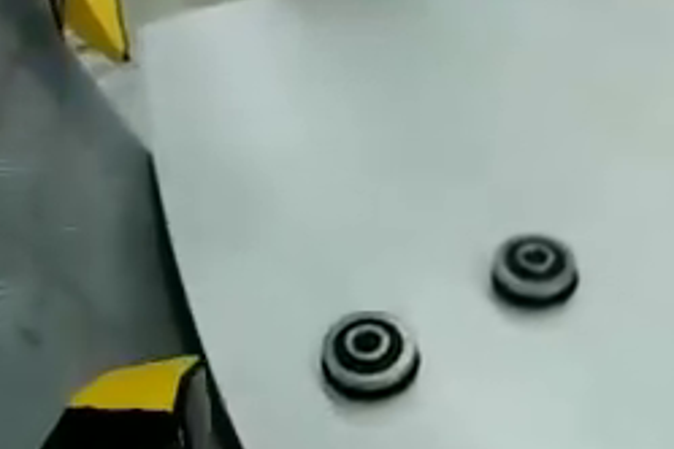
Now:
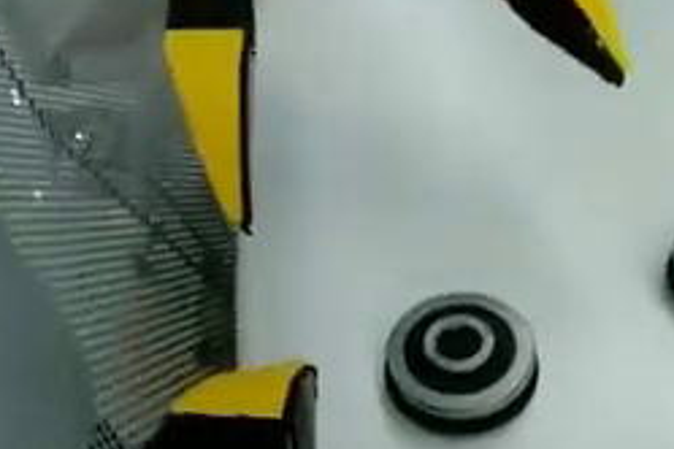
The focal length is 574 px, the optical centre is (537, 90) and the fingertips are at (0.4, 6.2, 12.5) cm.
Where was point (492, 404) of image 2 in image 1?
[393, 377]
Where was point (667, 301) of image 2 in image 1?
[493, 299]
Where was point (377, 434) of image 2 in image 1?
[317, 407]
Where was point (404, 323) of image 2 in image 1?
[331, 333]
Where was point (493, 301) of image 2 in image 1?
[381, 314]
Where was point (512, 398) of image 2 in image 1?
[406, 373]
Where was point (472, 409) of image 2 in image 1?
[381, 382]
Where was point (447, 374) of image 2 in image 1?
[364, 362]
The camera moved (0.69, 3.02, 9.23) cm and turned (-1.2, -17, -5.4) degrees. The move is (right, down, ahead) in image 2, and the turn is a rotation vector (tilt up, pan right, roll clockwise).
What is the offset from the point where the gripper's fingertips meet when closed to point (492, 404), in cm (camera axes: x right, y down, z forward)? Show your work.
Same point in image 1: (393, 377)
Lens distortion: too large to triangulate
Depth by eye ≈ 13.3 cm
Right of the camera ≈ -1.2 cm
Down from the camera ≈ 8.2 cm
Offset = (right, down, depth) − fingertips = (-1.2, 8.2, 13.3) − (0.4, 6.2, 12.5) = (-1.6, 2.0, 0.8) cm
Between the fingers? no
